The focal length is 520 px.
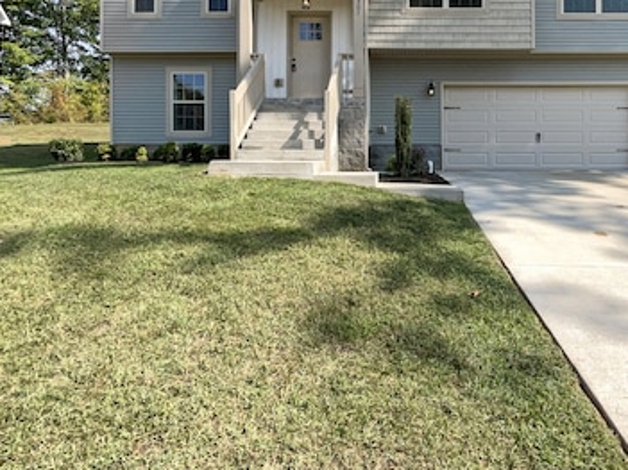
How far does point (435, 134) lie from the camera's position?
12395 millimetres

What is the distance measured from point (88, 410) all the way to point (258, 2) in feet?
33.4

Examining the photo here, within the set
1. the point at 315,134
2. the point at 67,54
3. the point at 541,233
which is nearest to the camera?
the point at 541,233

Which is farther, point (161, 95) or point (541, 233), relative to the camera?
point (161, 95)

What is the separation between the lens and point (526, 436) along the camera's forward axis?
2369mm

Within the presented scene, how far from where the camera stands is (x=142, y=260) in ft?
14.7

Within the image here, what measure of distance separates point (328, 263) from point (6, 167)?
1119 centimetres

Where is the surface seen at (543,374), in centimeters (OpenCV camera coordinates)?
(127, 76, 282)

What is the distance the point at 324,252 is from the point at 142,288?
1.49 meters

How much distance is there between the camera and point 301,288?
398 centimetres

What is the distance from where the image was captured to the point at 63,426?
8.72 feet

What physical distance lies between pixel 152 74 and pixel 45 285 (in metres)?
10.7

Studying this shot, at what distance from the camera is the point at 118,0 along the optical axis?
12900mm

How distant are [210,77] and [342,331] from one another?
37.1 ft

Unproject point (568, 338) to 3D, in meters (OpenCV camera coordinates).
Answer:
(1.61, 0.65, 3.18)

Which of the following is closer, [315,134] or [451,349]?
[451,349]

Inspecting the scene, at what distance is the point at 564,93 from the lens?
11.9m

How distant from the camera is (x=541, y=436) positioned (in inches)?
92.9

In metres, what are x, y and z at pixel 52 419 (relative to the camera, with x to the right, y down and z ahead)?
(-1.15, 0.81, 2.71)

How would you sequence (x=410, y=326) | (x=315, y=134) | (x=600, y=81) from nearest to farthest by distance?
(x=410, y=326), (x=315, y=134), (x=600, y=81)

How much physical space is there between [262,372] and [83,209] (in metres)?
3.69

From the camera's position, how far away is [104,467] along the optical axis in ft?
7.84
